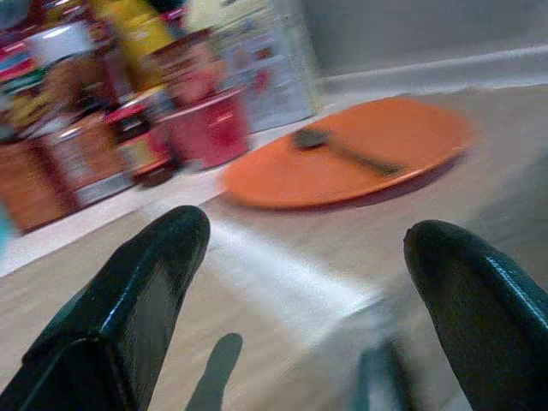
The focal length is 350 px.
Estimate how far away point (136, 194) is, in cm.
45.6
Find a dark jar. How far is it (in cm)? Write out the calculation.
Pixel: (141, 145)
Edge pixels: (125, 107), (157, 184)
Span in pixels = √((157 − 125)² + (184 − 107)²) = 83 px
Physical span ≈ 10.5 cm
Depth = focal length × physical span / span in pixels = 350 × 10.5 / 83 = 44.3 cm
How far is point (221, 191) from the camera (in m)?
0.360
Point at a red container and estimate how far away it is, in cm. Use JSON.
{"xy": [208, 133], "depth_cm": 42.8}
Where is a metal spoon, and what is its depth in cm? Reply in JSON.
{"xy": [306, 139], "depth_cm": 39.0}
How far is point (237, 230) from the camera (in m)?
0.263
